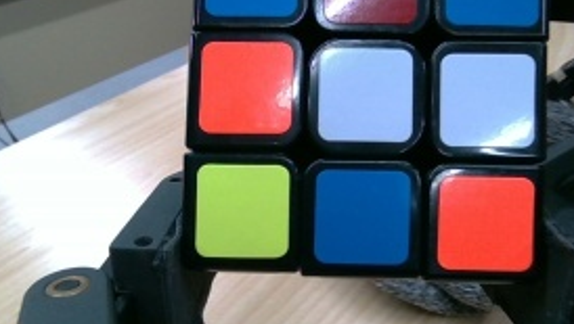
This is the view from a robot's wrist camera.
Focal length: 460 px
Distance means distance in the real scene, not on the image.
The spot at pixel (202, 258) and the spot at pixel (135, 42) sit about 1703mm from each other.
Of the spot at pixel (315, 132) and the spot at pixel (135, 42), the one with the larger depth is the spot at pixel (135, 42).
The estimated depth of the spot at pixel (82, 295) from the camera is 69mm.
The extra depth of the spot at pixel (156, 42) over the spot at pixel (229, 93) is 1617mm.
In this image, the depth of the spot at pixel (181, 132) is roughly 400mm.
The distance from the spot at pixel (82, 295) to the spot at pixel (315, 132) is 46mm.
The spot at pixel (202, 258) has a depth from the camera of 79mm.
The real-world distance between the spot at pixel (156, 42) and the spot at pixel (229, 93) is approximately 1734mm.
